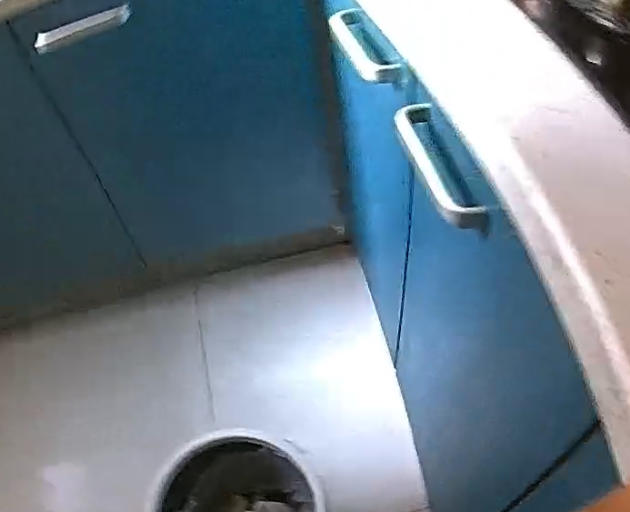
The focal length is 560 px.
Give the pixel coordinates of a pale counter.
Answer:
(551, 165)

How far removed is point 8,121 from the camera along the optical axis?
716mm

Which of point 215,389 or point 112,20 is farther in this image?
point 215,389

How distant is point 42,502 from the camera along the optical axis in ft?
2.893

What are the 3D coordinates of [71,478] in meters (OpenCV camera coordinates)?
(-0.452, 0.406, 0.908)

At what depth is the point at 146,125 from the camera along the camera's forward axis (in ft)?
2.636

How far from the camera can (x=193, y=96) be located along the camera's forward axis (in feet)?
2.588

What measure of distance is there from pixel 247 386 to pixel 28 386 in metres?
0.472

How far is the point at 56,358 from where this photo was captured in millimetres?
1064

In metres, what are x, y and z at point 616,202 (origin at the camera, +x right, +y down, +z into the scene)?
(0.169, -0.039, 0.282)

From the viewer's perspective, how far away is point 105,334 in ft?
3.573

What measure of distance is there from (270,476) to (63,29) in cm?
70.1

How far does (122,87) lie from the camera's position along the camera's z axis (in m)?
0.740

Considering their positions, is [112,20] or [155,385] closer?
[112,20]

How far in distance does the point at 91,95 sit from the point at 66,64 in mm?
64

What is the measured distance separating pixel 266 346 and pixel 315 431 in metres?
0.193

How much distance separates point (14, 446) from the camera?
3.118 feet
